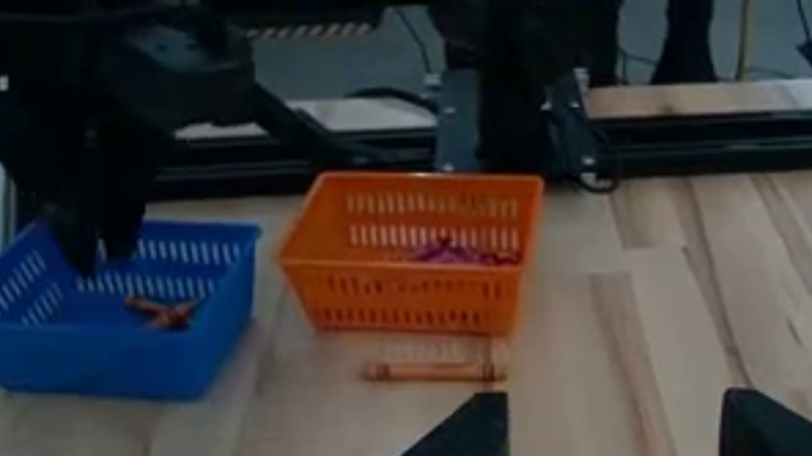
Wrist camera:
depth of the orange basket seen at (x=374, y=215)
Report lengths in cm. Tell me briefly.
Roughly 60.1 cm.

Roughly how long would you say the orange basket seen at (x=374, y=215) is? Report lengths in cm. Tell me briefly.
That's around 15.9 cm.

